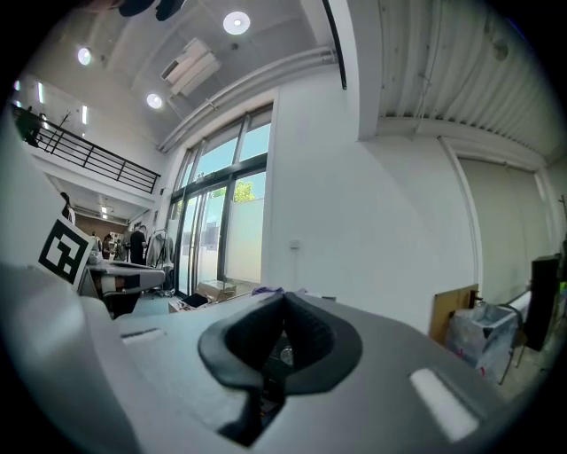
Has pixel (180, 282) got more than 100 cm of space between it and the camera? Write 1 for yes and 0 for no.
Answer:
1
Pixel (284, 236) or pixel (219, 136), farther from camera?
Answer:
pixel (219, 136)
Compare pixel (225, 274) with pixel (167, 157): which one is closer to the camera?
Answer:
pixel (225, 274)
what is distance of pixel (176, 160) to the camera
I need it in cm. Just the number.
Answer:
330
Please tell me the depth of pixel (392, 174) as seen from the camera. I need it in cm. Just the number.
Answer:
106
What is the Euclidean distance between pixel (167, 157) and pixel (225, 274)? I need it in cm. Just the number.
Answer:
491
